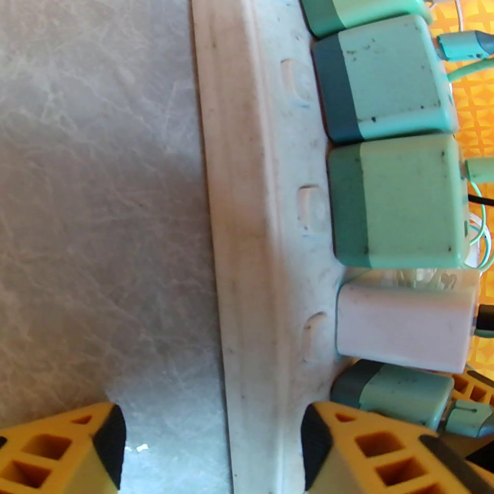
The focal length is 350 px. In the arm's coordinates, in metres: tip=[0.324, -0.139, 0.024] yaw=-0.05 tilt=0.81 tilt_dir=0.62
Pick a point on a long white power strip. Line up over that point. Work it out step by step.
Long white power strip: pixel (266, 141)
Going straight down, the gripper lands at: (153, 383)
Gap right in the image ≈ 0.017 m
Gap up in the image ≈ 0.074 m
Image right, in the arm's axes = (cos(yaw), sin(yaw)) = (cos(-0.05), sin(-0.05)) = (0.999, -0.050)
Image up, in the arm's axes = (-sin(yaw), cos(yaw)) = (0.050, 0.999)
Move = gap right · image right + gap up · image up = 0.017 · (0.999, -0.050) + 0.074 · (0.050, 0.999) = (0.021, 0.073) m
Target = tip + move = (0.324, -0.139) + (0.021, 0.073) = (0.345, -0.066) m
Length of the move = √(0.021² + 0.073²) = 0.076 m
Lined up to begin with (within 0.02 m)? 0.076 ≥ 0.02, so no
